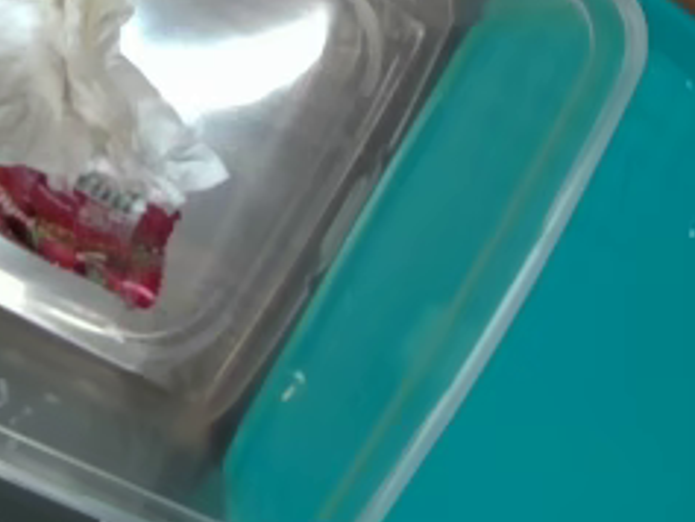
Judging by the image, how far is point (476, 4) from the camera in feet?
1.11

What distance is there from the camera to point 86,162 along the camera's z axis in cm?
26.4

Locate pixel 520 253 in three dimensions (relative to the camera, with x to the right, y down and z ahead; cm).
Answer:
(4.6, -0.3, 26.4)

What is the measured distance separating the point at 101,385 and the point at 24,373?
0.03 m

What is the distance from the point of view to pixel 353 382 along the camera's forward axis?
362mm

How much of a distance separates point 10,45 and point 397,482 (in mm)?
157

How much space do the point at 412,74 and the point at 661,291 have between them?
0.525 feet

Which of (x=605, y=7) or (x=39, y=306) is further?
(x=39, y=306)

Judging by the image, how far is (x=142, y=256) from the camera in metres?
0.28

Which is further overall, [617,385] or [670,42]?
[617,385]

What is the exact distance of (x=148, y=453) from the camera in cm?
33.5

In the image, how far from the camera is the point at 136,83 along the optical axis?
271 mm

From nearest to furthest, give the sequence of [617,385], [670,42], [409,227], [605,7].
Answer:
[605,7] → [409,227] → [670,42] → [617,385]

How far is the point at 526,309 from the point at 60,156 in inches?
8.33

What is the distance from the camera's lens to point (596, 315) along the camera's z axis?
41.4 centimetres

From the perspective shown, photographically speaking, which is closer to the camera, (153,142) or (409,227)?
(153,142)

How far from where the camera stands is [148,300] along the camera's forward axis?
0.27m

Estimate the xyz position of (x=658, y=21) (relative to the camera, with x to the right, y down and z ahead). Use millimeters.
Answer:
(124, -96, 384)

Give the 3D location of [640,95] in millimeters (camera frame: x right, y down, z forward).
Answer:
(120, -69, 397)

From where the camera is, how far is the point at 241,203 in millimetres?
333

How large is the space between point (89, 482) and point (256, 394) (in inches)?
4.91

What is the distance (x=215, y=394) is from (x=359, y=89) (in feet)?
0.40

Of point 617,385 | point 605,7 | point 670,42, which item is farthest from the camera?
point 617,385
